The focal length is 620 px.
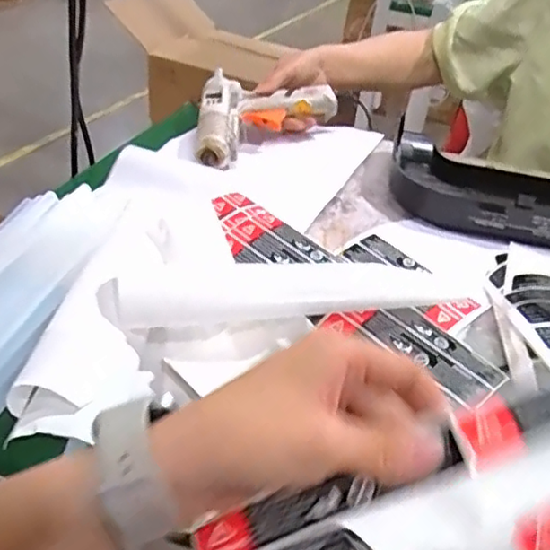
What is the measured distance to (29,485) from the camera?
0.827 feet

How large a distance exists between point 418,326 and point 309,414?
0.757 feet

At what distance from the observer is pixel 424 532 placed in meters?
0.244

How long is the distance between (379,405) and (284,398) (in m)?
0.054

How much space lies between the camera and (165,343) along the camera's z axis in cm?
45.2

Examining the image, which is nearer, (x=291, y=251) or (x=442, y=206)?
(x=291, y=251)

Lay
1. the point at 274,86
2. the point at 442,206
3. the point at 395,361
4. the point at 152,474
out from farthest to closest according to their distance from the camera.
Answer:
the point at 274,86 → the point at 442,206 → the point at 395,361 → the point at 152,474

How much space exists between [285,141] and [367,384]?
0.539m

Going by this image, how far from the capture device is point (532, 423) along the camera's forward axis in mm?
264

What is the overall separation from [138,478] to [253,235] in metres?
0.309

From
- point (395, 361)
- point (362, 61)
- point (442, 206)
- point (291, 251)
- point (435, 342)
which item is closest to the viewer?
point (395, 361)

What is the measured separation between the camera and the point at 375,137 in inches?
30.99

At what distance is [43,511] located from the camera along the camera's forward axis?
24.0 centimetres

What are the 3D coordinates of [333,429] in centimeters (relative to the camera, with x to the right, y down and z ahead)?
(2.2, 5.9, 23.8)

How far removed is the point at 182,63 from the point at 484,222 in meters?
1.855

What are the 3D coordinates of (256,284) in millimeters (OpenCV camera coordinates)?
(-13, 7, 443)

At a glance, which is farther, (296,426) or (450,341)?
(450,341)

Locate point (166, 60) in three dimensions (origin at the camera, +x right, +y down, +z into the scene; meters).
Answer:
(-0.371, -0.732, 2.136)

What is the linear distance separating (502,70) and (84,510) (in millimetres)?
844

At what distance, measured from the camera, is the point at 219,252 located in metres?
0.490

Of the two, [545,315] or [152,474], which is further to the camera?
[545,315]

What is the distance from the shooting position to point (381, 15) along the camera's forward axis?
5.525 ft

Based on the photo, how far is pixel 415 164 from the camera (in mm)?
727
